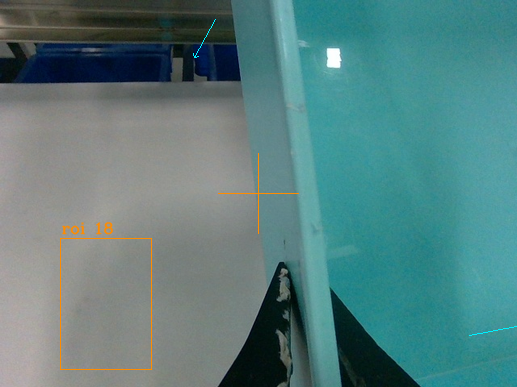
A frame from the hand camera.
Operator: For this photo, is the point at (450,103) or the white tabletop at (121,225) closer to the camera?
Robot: The point at (450,103)
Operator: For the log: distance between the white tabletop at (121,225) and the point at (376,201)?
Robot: 244 mm
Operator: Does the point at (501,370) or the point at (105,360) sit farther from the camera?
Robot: The point at (105,360)
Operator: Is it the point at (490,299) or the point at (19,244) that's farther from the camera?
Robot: The point at (19,244)
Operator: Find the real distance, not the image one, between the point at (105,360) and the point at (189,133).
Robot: 241 mm
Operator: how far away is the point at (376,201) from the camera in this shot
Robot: 169 mm
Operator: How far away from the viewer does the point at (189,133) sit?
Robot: 377 mm
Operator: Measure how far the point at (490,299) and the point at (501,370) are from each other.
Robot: 37 mm
